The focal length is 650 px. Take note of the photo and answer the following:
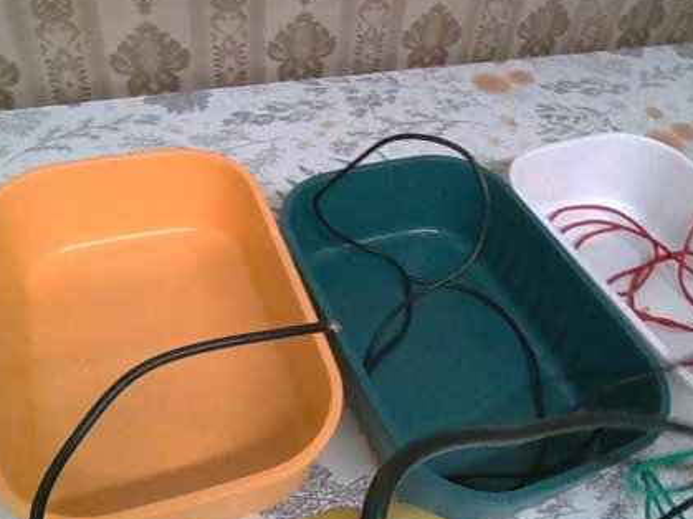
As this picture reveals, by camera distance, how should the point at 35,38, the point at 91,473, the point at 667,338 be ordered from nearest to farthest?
the point at 91,473 → the point at 667,338 → the point at 35,38

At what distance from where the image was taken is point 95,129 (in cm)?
54.4

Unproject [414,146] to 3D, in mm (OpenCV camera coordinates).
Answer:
(60, -100, 579)

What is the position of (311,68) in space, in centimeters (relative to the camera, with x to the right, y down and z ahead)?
(-3.4, -18.7, 65.1)

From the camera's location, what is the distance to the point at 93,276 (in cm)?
42.6

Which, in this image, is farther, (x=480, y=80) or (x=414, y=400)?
(x=480, y=80)

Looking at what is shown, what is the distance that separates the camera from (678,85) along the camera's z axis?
2.358 ft

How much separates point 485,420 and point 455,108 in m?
0.349

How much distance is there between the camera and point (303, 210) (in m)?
0.429

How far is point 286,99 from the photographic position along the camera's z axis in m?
0.607

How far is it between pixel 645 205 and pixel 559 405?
221 millimetres

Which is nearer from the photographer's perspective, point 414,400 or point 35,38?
point 414,400

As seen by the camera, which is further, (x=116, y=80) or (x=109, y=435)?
(x=116, y=80)

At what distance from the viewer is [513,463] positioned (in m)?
0.364

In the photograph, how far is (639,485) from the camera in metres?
0.365

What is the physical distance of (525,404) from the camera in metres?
0.394

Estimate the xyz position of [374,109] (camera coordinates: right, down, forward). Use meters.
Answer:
(0.027, -0.139, 0.613)

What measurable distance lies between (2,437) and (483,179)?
1.077 ft

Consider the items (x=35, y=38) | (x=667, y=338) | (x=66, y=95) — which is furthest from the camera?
(x=66, y=95)

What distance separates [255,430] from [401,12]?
0.453 meters

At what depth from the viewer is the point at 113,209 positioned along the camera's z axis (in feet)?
1.433

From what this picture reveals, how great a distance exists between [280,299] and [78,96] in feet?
1.069

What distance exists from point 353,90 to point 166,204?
258mm
